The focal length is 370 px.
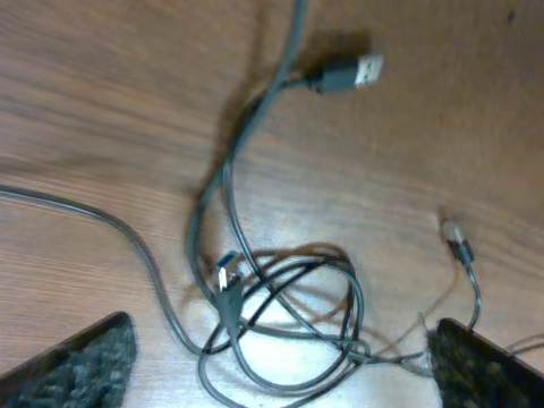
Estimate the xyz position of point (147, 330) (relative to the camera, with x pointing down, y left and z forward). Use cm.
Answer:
(6.7, 6.6, 19.8)

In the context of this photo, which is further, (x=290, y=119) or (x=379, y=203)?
(x=379, y=203)

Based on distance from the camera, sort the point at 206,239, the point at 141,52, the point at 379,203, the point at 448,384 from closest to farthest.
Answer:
the point at 448,384, the point at 141,52, the point at 206,239, the point at 379,203

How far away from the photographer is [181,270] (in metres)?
0.19

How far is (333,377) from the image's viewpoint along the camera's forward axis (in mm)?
273

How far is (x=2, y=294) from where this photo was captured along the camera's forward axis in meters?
0.17

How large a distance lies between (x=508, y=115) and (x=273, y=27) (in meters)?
0.15

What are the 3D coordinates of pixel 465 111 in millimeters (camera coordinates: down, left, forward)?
(-50, -106, 195)

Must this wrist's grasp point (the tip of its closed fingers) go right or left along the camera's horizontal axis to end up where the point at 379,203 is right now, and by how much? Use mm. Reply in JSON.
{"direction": "right", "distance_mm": 57}

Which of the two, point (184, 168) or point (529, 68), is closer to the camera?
point (184, 168)

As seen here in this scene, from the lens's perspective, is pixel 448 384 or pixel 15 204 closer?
pixel 448 384

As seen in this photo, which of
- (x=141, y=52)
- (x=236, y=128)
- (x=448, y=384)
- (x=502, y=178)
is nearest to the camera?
(x=448, y=384)

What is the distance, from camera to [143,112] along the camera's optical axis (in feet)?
0.48

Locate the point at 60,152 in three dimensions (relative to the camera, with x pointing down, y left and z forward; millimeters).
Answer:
(-20, 81, 145)

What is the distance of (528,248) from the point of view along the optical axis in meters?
0.28

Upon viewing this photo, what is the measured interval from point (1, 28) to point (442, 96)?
7.37 inches

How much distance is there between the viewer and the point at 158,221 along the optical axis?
0.561 ft

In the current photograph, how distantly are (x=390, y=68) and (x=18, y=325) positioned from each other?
0.21 m

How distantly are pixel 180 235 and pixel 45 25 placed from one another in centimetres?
9.6

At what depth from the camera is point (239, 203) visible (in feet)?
0.59

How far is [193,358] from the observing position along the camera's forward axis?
0.22 meters

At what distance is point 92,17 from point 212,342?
0.17 m

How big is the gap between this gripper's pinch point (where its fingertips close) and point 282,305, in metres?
0.13

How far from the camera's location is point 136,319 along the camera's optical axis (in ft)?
0.63

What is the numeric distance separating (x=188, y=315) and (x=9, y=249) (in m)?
0.09

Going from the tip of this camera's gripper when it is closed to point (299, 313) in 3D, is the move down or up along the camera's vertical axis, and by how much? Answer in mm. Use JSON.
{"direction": "down", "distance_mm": 34}

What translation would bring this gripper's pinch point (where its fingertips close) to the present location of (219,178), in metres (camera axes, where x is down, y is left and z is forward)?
(-0.046, 0.028, 0.075)
